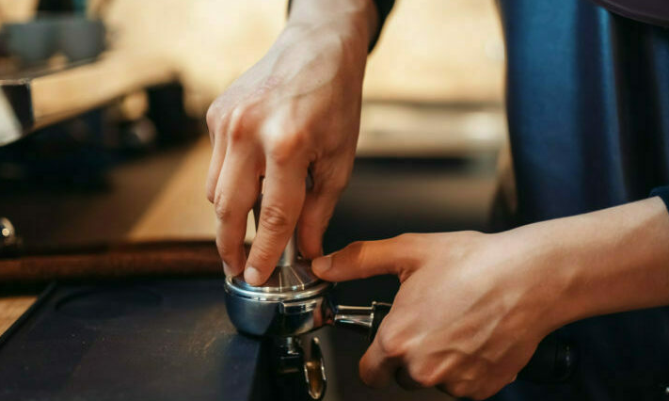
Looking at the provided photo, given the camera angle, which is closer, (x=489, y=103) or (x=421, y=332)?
(x=421, y=332)

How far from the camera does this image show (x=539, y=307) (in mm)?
453

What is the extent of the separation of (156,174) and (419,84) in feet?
2.15

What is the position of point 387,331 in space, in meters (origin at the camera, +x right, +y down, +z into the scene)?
(0.04, 0.09, 0.47)

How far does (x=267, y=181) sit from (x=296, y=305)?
0.08 m

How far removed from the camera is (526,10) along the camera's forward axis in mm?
665

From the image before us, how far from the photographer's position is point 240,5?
4.66 ft

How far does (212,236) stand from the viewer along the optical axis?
2.38 feet

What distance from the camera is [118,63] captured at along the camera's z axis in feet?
3.12

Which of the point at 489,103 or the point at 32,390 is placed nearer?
the point at 32,390

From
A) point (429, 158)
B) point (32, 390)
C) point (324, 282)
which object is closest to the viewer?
point (32, 390)

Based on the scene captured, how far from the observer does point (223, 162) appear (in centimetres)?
48

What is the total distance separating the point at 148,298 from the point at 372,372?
0.19 meters

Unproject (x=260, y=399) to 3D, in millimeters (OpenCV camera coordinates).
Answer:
(-46, 124, 426)

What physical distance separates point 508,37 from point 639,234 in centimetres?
32

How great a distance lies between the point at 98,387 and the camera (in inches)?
15.9

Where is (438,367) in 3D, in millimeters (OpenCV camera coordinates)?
(72, 116, 472)

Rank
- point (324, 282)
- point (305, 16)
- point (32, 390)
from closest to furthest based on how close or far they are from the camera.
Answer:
point (32, 390) → point (324, 282) → point (305, 16)

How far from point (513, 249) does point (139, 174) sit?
2.34 feet

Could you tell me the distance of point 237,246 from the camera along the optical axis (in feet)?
1.57

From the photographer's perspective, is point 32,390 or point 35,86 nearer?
point 32,390

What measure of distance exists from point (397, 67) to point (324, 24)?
894mm

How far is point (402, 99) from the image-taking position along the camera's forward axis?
1.46 meters
